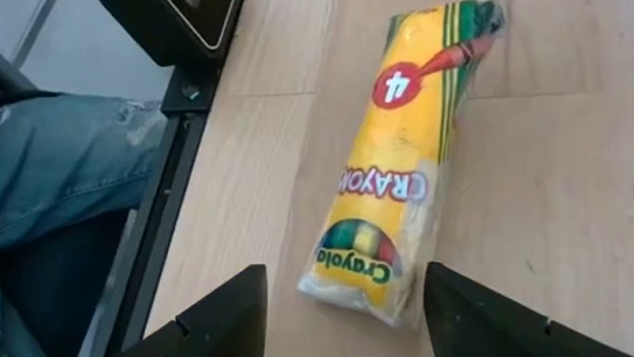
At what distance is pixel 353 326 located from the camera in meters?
0.127

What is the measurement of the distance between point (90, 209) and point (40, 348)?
0.575 feet

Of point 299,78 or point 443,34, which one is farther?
point 299,78

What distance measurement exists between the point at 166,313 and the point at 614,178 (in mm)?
144

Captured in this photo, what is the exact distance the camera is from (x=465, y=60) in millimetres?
123

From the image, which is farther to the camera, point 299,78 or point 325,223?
point 299,78

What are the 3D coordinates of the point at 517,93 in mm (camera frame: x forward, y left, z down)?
(145, -64, -27)

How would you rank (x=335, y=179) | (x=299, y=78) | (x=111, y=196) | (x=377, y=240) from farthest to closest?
(x=111, y=196) → (x=299, y=78) → (x=335, y=179) → (x=377, y=240)

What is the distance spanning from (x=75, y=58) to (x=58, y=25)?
0.262 metres

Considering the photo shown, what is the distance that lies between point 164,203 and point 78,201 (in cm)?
45.4

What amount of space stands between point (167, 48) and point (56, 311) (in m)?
0.502

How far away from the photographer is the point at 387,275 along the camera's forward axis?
109 millimetres

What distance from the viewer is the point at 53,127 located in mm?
546

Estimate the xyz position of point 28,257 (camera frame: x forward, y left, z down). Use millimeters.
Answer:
(564, 383, 105)

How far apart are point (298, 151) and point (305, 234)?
0.106 feet

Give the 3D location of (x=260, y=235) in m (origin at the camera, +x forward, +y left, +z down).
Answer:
(0.150, 0.019, 0.020)

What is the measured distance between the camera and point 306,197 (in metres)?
0.151

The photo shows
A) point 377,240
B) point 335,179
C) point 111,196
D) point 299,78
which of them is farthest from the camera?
point 111,196

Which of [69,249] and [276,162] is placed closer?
[276,162]

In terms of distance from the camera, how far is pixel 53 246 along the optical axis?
0.568 m

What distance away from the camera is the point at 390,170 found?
0.116 m

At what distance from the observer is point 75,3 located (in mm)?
1801

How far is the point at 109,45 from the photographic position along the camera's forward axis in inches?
62.93
